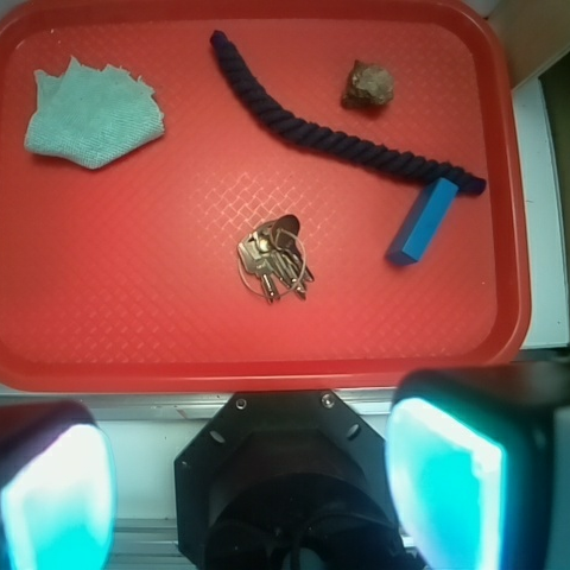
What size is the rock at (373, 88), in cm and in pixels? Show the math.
True size ≈ 3.3 cm
Edges: (347, 83), (393, 93)
Size in the image = √((393 - 347)² + (93 - 83)²) = 47 px
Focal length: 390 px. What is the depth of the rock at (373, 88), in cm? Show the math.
Depth = focal length · true size / size in the image = 390 · 3.3 / 47 = 27.4 cm
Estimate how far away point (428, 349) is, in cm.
29.3
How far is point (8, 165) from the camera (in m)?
0.30
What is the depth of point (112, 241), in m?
0.29
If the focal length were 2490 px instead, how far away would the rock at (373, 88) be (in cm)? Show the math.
Depth = focal length · true size / size in the image = 2490 · 3.3 / 47 = 174.8 cm
